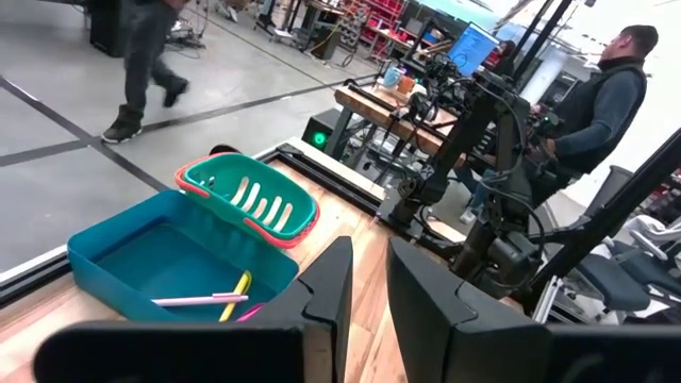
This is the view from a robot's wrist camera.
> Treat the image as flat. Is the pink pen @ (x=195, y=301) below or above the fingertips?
below
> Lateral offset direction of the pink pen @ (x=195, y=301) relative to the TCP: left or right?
left
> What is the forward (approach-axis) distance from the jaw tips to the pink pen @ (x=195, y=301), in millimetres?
296
